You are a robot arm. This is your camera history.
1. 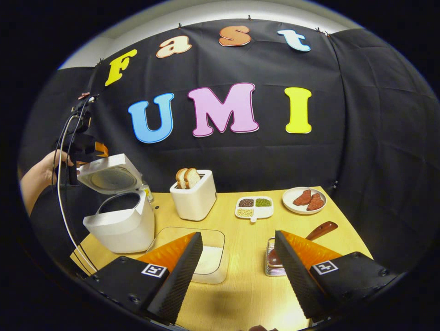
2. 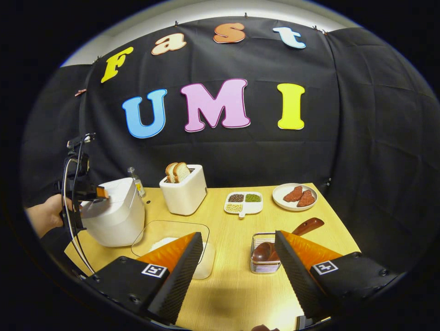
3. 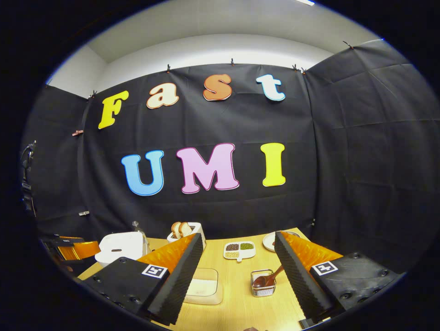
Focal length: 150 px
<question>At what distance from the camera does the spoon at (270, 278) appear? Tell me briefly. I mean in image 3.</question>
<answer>Somewhere near 11.4 inches.</answer>
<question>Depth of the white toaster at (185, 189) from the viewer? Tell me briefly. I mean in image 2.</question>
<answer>20.4 inches or so.</answer>
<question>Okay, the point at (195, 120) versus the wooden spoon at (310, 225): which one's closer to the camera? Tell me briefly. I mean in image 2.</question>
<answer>The wooden spoon at (310, 225), by the look of it.</answer>
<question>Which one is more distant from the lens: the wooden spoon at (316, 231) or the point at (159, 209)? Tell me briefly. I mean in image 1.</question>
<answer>The point at (159, 209) is the farther one.</answer>
